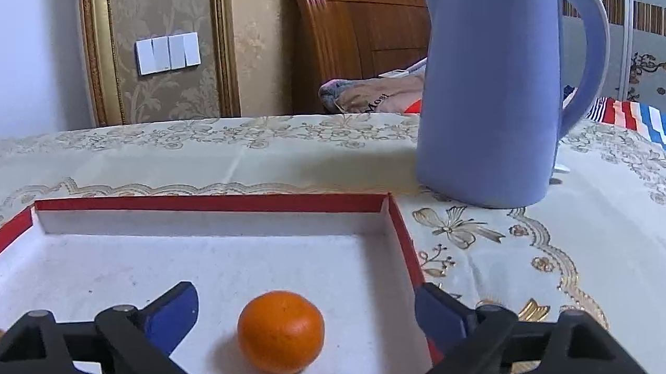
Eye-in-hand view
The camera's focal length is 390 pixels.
> For a vector drawn from the orange at (280,327) to the lavender-blue jug in image coordinates, does its horizontal component point right or left?
Right.
> Which would leave more of the scene visible when the robot holds it up to its camera, the orange at (280,327) or the lavender-blue jug?
The orange.
> Suppose the lavender-blue jug were placed in the orange at (280,327)'s spot. Would it appear smaller in the camera image than it does now?
No.
> If the lavender-blue jug and the orange at (280,327) were slid sideways until both sat on one line of sight from the camera, which would block the view of the other, the orange at (280,327) or the lavender-blue jug?
The orange.
> If the photo were read like a map with north at the top, which of the orange at (280,327) or the lavender-blue jug would be further south?
The orange.
> Where would you grab the lavender-blue jug, its right or left side, to pull it in toward the middle of the image?
Left.
